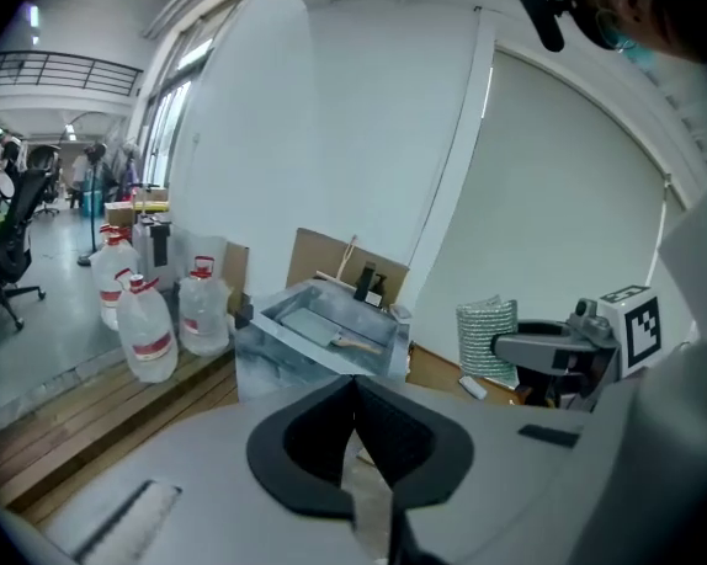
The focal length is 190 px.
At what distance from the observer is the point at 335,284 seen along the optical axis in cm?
91.0

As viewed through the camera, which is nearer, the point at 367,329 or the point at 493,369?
the point at 493,369

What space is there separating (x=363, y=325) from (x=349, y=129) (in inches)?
37.78

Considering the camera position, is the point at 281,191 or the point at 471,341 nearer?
the point at 471,341

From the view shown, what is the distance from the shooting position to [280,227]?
1.00m

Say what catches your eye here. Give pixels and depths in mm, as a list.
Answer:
- scrubber [485,337]: 161 mm

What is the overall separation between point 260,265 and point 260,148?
2.447ft

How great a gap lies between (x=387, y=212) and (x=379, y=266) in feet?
0.84

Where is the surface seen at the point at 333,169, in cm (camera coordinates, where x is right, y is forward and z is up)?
(-10.0, 85.2, 57.3)

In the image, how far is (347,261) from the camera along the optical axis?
903 mm

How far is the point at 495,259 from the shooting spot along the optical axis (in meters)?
0.83

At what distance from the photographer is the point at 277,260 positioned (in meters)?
1.06

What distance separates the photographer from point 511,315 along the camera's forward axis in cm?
15.3

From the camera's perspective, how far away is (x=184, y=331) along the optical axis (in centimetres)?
81.8

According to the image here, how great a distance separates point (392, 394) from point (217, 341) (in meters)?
1.22

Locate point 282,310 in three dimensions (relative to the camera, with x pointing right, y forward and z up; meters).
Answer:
(-0.257, 0.645, -0.103)

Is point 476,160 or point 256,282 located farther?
point 256,282

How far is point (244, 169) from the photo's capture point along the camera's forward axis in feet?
3.27
